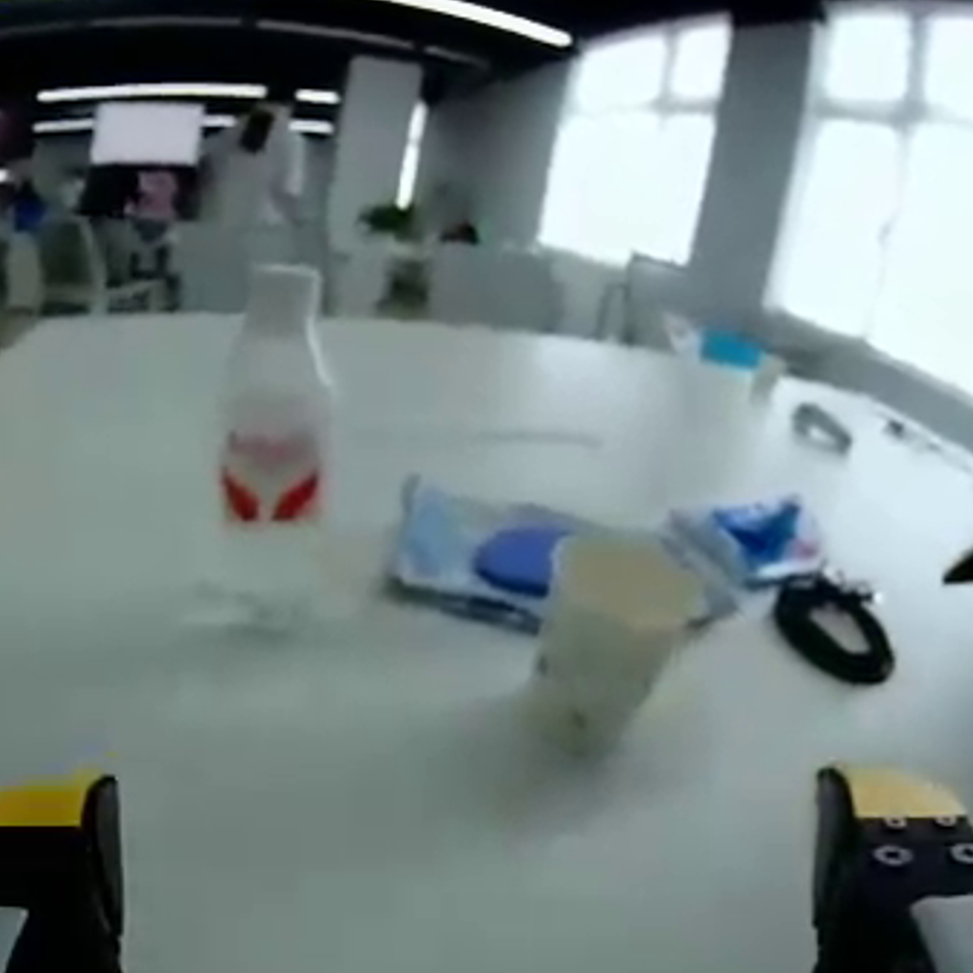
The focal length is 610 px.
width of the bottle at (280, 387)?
4.7 cm
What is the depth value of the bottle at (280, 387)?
25.0 cm
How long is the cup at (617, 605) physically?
9.8 cm
